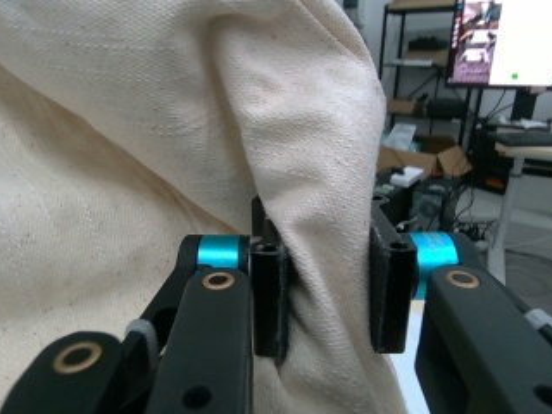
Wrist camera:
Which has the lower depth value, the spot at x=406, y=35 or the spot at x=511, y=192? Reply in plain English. Depth-wise, of the spot at x=406, y=35 and the spot at x=511, y=192, the nearer is the spot at x=511, y=192.
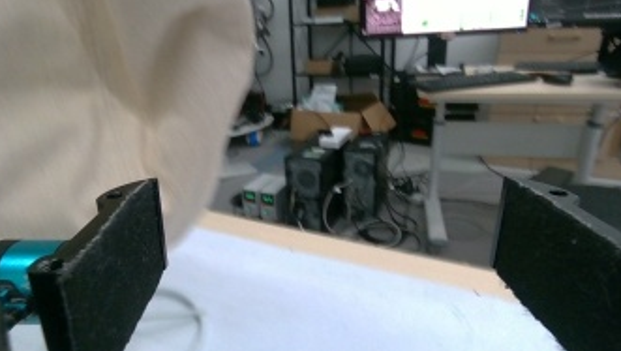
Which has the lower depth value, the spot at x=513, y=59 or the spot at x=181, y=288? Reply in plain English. Depth-wise, of the spot at x=513, y=59 and the spot at x=181, y=288, the nearer is the spot at x=181, y=288.
